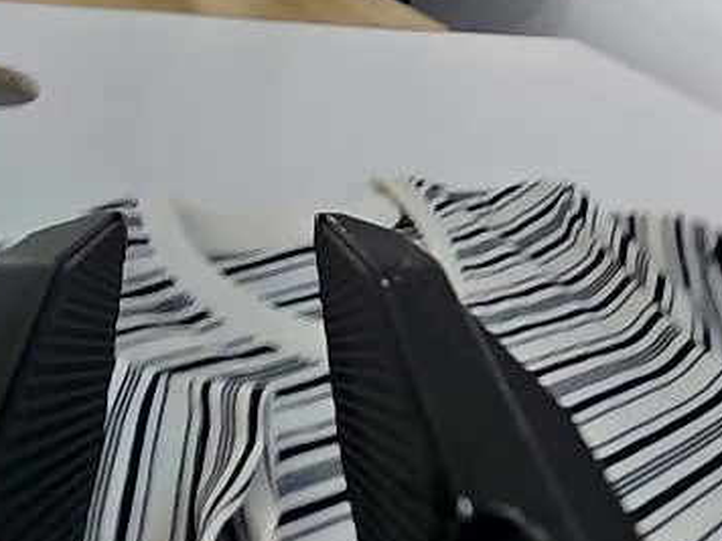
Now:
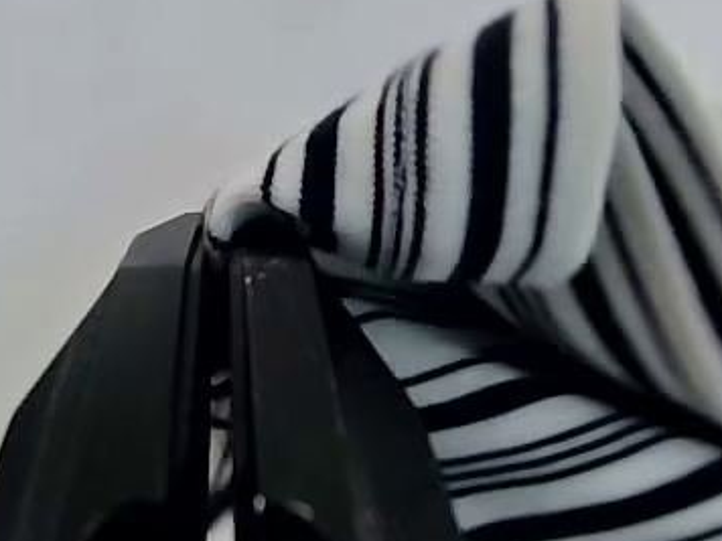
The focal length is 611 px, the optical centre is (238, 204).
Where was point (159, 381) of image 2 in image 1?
on the gripper
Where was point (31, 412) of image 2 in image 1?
on the gripper
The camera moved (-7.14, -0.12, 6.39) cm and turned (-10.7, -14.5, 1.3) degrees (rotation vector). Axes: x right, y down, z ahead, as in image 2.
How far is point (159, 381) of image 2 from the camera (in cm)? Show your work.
Match in image 1: it moves with the camera, so can't triangulate
Estimated depth ~ 6.1 cm
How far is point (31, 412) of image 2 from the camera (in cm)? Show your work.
Match in image 1: it moves with the camera, so can't triangulate
Estimated depth ~ 6.1 cm
